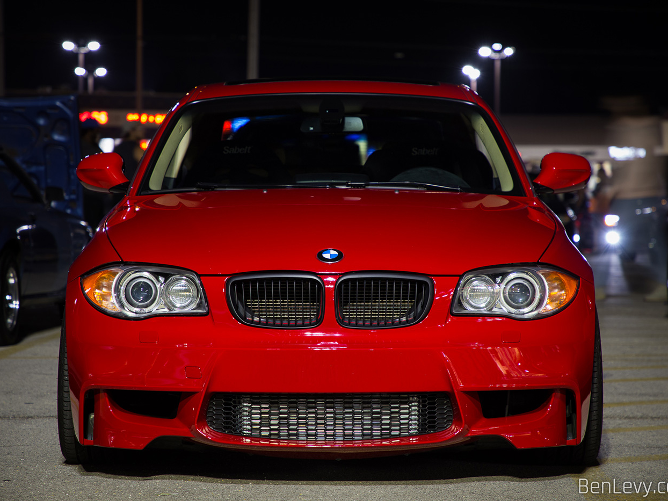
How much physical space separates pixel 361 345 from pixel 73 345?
103 centimetres

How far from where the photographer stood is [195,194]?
13.5 feet

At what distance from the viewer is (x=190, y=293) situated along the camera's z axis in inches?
130

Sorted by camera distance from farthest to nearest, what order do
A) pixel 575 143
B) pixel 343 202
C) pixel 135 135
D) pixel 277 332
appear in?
1. pixel 575 143
2. pixel 135 135
3. pixel 343 202
4. pixel 277 332

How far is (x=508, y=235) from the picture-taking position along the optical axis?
350cm

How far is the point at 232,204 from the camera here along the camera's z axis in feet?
12.6

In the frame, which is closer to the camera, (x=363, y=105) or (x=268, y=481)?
(x=268, y=481)

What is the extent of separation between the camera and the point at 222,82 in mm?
5148

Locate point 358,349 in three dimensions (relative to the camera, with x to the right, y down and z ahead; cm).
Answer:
(9, 34, 319)

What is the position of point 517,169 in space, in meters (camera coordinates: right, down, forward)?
(0.85, -0.37, 4.35)

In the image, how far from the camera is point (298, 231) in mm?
3472

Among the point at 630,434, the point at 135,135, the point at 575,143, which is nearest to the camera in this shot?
the point at 630,434

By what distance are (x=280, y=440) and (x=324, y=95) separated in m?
2.17

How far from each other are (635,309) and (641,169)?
993cm

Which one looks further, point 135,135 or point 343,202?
point 135,135

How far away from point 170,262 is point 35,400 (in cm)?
232

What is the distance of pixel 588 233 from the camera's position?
836 inches

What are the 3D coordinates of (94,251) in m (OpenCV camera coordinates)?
(-0.90, 0.00, 3.49)

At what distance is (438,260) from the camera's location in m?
3.35

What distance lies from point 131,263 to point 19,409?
6.67ft

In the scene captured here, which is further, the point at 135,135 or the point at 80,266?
the point at 135,135

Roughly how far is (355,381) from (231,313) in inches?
19.3

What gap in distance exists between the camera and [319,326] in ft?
10.6
